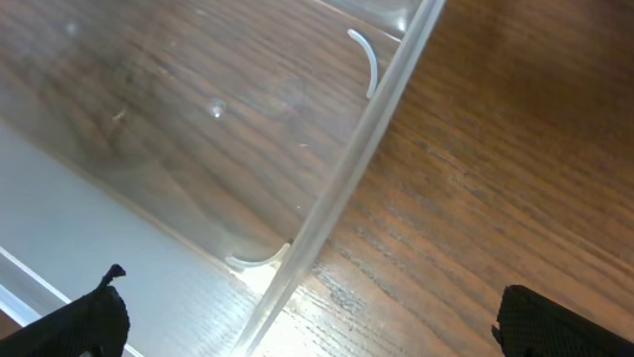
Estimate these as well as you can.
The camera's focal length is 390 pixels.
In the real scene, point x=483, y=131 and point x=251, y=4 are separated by 146 millimeters, point to point.
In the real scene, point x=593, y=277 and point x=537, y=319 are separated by 134 millimeters, point to point.
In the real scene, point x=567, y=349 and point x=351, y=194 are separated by 142 millimeters, point to point.
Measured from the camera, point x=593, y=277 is 185 millimeters away.
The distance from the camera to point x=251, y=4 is 223 millimeters.
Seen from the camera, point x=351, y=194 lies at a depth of 210 millimeters.
